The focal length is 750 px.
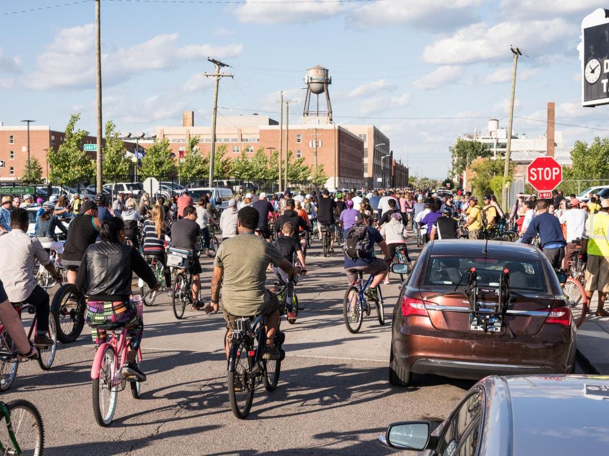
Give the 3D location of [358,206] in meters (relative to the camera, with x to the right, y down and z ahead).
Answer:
(1.33, -0.53, 18.44)

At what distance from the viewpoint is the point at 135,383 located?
723cm

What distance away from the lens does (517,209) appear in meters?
27.4

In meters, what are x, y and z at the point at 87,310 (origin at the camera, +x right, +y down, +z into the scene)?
(-2.01, 0.76, 6.97)

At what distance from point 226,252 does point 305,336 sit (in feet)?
12.9

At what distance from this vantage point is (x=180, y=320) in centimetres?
1211

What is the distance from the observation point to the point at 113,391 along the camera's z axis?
650 centimetres

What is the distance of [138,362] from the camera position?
7.56 meters

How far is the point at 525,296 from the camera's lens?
276 inches

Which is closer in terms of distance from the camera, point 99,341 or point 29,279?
point 99,341

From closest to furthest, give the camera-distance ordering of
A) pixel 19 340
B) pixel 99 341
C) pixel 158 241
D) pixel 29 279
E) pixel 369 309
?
pixel 19 340, pixel 99 341, pixel 29 279, pixel 369 309, pixel 158 241

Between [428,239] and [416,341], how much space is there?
526 inches

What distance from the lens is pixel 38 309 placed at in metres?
8.19

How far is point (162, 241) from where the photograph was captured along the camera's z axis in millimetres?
13635

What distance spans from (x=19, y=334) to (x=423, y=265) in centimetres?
420

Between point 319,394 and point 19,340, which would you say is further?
point 319,394

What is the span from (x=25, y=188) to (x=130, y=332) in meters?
23.7

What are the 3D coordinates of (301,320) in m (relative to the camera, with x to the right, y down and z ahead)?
(-0.05, 1.49, 12.03)

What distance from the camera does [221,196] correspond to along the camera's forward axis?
42.1 metres

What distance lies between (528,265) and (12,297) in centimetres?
543

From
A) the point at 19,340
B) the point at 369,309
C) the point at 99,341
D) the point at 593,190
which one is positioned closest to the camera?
the point at 19,340

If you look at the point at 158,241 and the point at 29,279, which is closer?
the point at 29,279

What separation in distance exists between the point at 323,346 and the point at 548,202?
222 inches
